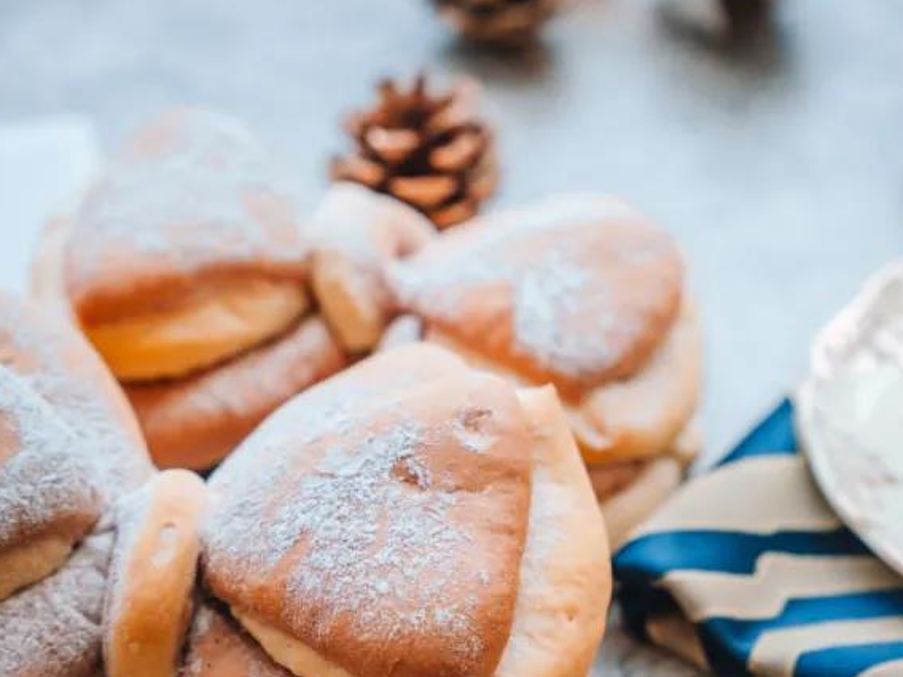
viewer distance to the pine cone at (422, 148) (millimeters) = 601
the spot at (273, 579) or the spot at (770, 475) in front = spot at (273, 579)
the spot at (390, 289) distance from viewpoint (millimeters) = 520
the spot at (800, 169) range from camera (millimeters) = 634
estimated 3D distance, the spot at (800, 169) to the spot at (390, 289) (millimeters) = 156
distance between the spot at (770, 475) and the pine cone at (422, 148) (millimeters) = 137
